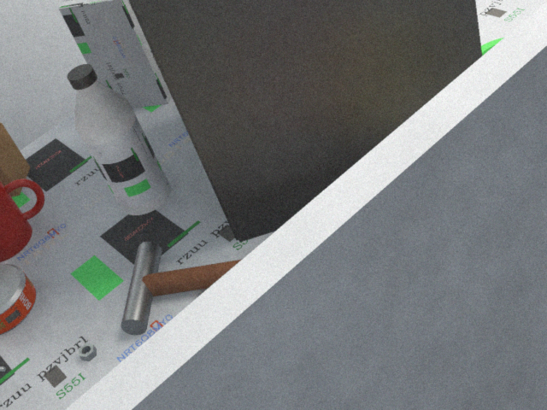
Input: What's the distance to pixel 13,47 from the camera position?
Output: Approximately 129.0 centimeters.
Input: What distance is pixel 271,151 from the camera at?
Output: I'd estimate 82.7 centimeters.
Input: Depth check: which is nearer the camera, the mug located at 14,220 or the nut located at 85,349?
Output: The nut is nearer the lens.
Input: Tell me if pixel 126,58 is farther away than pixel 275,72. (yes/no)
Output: yes
